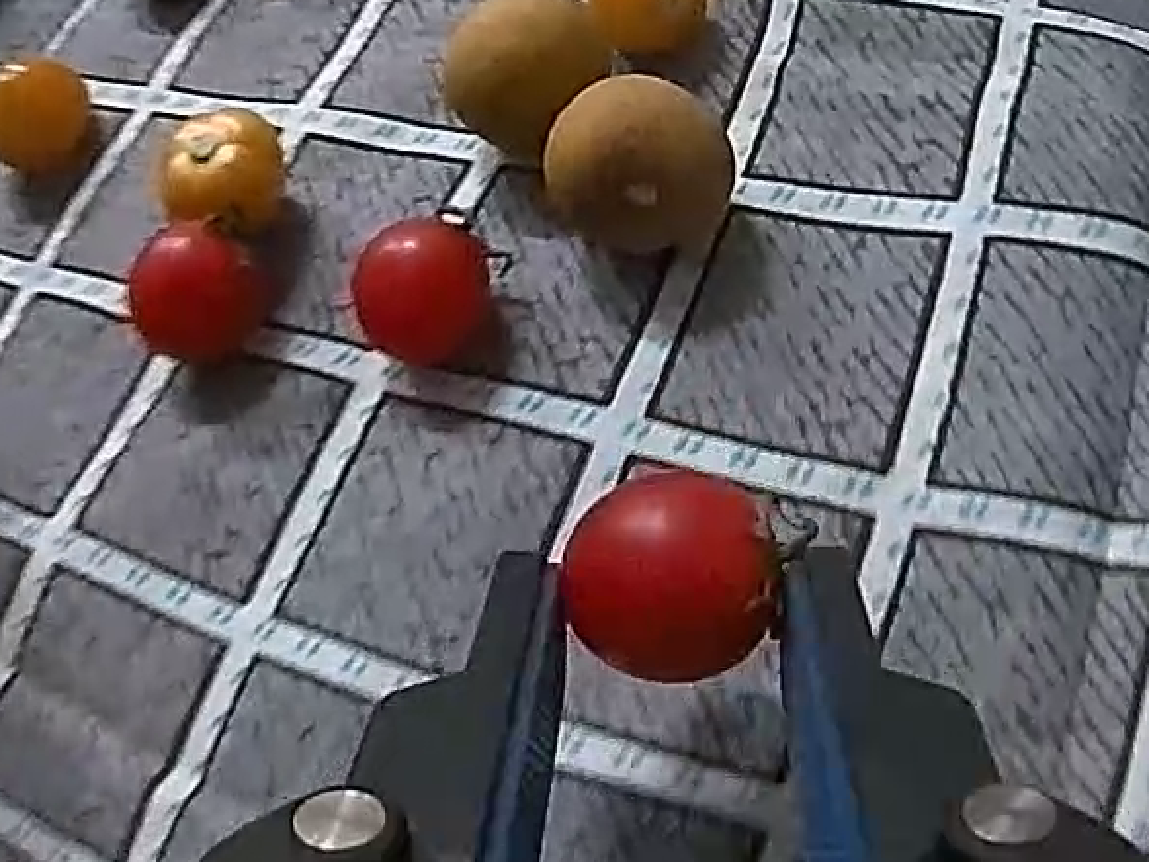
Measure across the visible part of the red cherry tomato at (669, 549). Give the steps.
Real size: about 2.2 cm
Endpoints: (669, 468), (669, 685)
Size in pixels = 685 - 468 = 217 px
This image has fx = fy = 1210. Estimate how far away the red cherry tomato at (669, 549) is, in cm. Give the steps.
Depth = focal length * real size / size in pixels = 1210 * 2.2 / 217 = 12.3 cm
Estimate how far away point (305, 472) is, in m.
0.168
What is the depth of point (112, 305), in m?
0.192
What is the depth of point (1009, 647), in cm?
13.6
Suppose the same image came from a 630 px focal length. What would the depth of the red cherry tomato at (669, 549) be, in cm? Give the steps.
Depth = focal length * real size / size in pixels = 630 * 2.2 / 217 = 6.4 cm
